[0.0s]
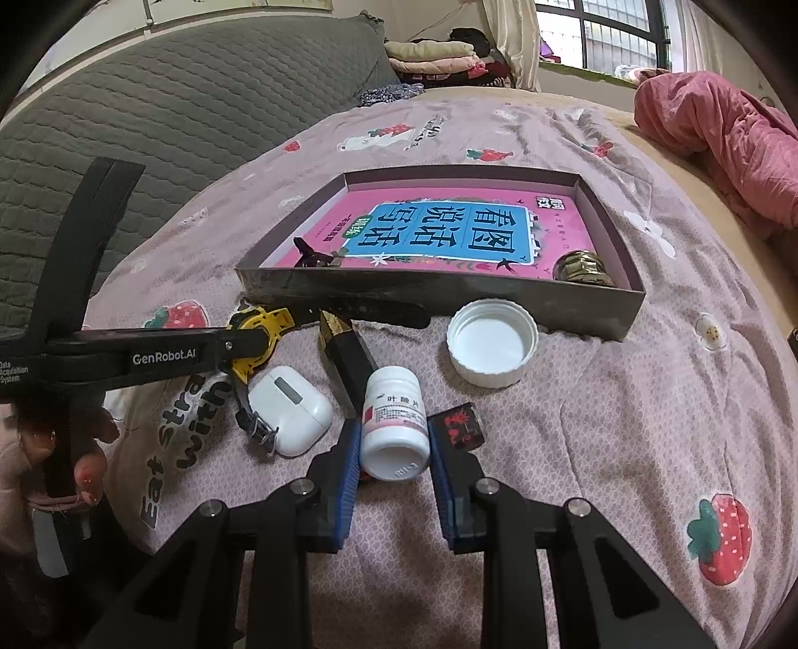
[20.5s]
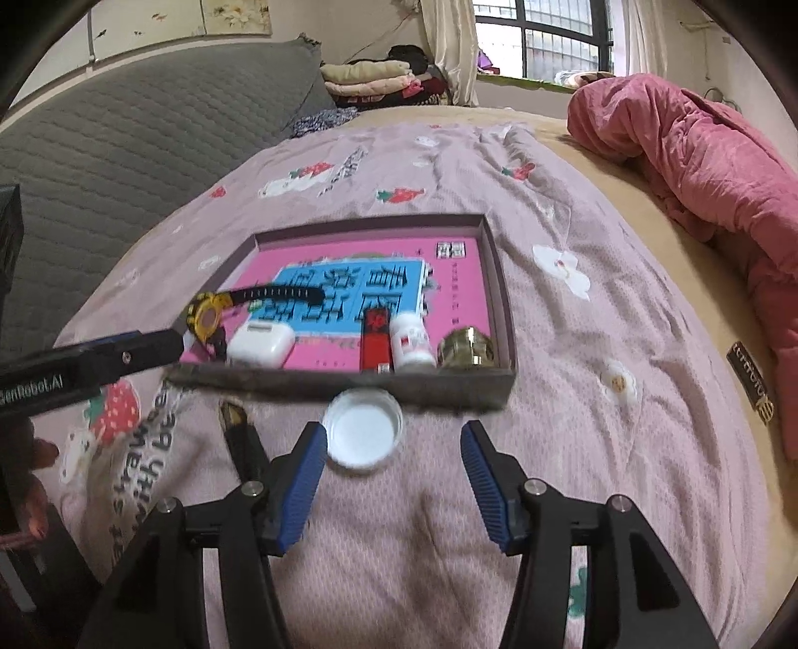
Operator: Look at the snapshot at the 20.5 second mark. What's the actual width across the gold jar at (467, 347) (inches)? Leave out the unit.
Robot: 1.4
